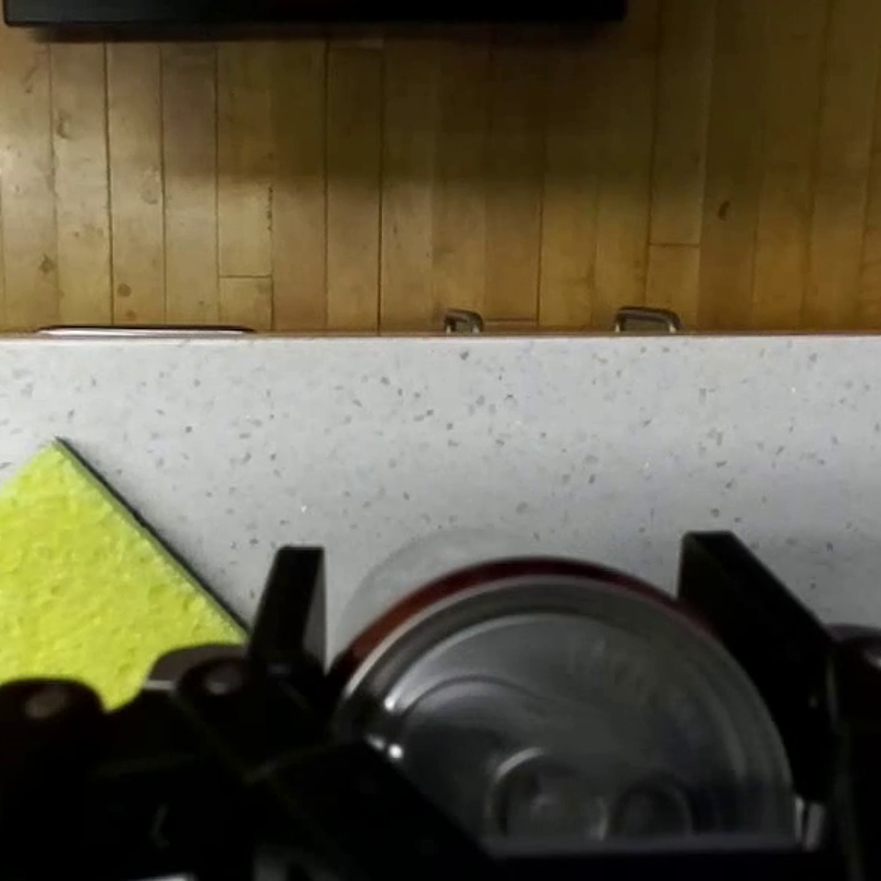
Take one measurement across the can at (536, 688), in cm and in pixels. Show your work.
Physical span: about 4.8 cm
Edge pixels: (343, 691), (751, 685)
Apparent span = sqrt((751 - 343)^2 + (691 - 685)^2) = 408 px
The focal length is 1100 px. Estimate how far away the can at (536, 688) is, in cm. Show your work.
Depth = focal length * physical span / apparent span = 1100 * 4.8 / 408 = 12.9 cm
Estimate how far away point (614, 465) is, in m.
0.365
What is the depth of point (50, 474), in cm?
34.3
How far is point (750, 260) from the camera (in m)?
1.180
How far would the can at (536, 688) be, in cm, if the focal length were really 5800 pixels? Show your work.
Depth = focal length * physical span / apparent span = 5800 * 4.8 / 408 = 68.2 cm
